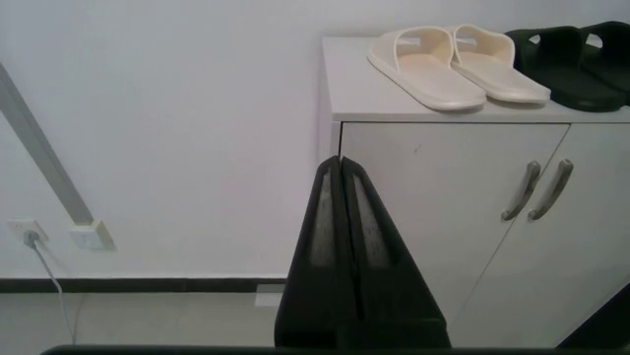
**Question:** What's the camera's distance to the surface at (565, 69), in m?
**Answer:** 0.353 metres

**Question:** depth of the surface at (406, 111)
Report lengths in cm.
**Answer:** 29.1 centimetres

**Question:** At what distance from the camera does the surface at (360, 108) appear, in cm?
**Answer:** 29.0 centimetres

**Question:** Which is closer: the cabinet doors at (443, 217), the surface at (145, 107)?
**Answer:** the cabinet doors at (443, 217)

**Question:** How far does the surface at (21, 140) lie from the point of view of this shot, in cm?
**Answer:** 56.4 centimetres

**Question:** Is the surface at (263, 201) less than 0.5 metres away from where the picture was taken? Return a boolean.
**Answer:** false

